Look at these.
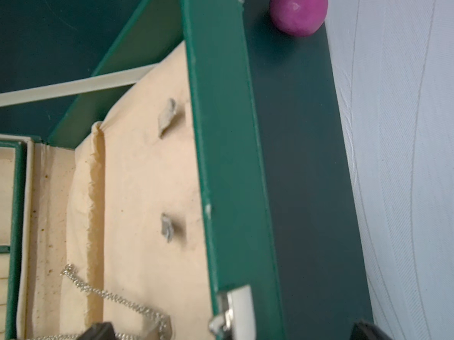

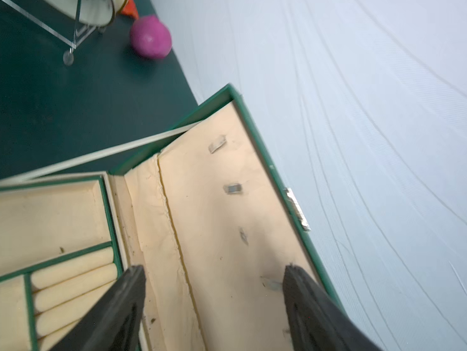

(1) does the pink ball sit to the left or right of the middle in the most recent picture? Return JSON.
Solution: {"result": "left"}
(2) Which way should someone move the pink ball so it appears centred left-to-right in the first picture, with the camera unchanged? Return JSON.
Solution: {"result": "left"}
